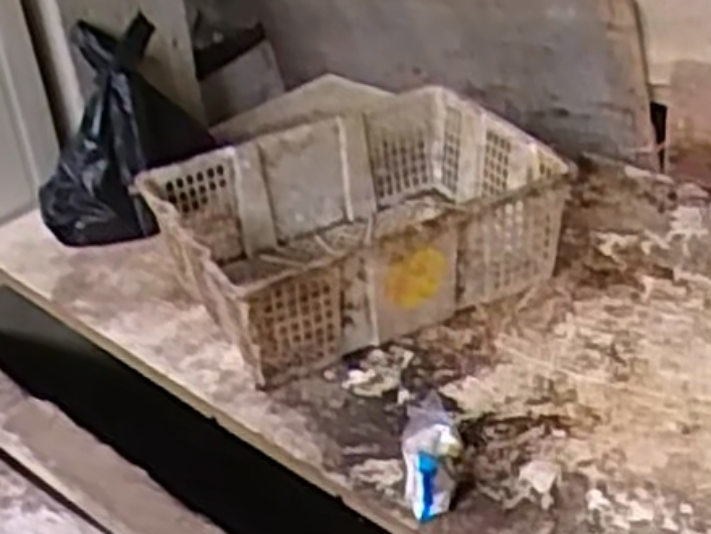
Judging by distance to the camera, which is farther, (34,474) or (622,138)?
(622,138)

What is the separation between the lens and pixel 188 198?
1.52 m

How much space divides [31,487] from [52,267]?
0.35 m

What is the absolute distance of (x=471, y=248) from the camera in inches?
53.43

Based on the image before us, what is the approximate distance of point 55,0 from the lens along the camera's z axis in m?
1.59

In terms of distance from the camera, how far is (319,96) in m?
1.92

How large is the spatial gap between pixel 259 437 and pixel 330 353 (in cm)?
12.6

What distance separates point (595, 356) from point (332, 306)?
0.989ft

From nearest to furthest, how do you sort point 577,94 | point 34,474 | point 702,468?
point 702,468, point 34,474, point 577,94

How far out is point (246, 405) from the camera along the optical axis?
131.1 cm

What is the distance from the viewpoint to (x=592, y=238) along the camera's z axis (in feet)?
4.98

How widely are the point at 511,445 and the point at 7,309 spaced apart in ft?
2.45

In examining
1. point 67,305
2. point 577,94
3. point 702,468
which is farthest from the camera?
point 577,94

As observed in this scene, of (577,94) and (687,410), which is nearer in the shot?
(687,410)

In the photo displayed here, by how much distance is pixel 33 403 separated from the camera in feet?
4.58

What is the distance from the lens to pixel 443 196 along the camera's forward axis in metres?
1.60

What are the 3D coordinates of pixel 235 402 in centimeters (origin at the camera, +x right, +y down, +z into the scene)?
(-13.5, 15.2, 131.9)

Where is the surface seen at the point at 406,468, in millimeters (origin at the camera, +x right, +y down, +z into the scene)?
(50, 198, 1161)

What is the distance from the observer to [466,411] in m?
1.26

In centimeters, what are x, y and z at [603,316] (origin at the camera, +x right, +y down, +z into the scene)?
(29.0, 5.8, 138.1)

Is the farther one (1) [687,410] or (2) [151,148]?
(2) [151,148]

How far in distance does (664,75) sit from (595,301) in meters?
0.38

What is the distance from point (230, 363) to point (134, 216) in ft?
1.05
